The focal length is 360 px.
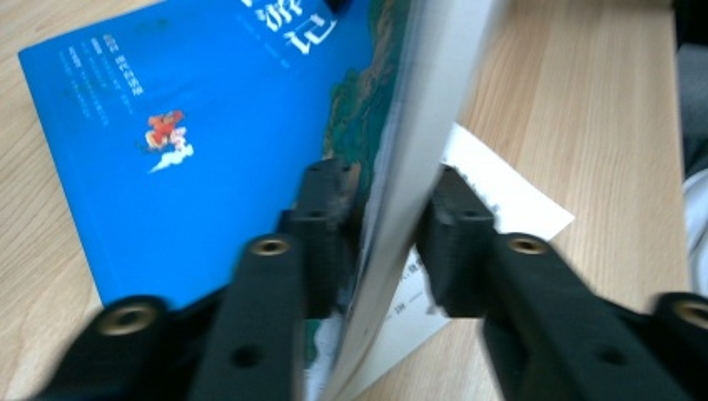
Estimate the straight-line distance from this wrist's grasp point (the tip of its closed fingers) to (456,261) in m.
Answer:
0.038

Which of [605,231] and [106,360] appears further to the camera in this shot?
[605,231]

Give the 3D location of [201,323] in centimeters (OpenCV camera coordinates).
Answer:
(-2.8, 2.3, 6.7)

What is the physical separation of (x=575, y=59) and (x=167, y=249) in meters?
0.275

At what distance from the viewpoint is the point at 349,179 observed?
0.105 metres

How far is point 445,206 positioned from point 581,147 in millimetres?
168

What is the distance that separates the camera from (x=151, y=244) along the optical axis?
6.52 inches

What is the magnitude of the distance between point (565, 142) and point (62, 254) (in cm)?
26.4

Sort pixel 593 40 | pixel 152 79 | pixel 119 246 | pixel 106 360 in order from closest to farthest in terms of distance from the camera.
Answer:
pixel 106 360 < pixel 119 246 < pixel 152 79 < pixel 593 40

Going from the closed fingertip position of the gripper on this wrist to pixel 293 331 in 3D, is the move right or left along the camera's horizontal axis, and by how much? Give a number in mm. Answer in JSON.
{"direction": "left", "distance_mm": 19}

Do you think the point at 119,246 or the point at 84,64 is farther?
the point at 84,64

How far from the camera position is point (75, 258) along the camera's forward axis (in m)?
0.165

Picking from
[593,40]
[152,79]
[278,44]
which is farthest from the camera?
[593,40]

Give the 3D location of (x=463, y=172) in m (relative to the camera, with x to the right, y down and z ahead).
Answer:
(0.058, -0.015, 0.192)

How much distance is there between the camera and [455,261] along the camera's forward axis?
0.077 meters

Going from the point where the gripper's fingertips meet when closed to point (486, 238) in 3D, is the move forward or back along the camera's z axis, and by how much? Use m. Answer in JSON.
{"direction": "back", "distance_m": 0.035}

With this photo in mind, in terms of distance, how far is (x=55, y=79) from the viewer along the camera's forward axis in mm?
203

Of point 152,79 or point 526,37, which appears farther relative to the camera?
point 526,37

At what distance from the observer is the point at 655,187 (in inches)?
7.47

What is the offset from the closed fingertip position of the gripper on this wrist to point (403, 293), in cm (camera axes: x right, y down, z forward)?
(1.2, 3.8, 4.6)

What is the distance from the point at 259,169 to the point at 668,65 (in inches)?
10.93

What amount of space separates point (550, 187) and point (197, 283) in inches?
7.01

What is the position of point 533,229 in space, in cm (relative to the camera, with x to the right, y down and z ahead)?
(8.7, 1.4, 17.5)

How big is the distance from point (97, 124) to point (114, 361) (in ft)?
0.622

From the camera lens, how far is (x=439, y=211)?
3.11 inches

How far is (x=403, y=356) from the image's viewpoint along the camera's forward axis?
0.145 m

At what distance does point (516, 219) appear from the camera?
0.585 ft
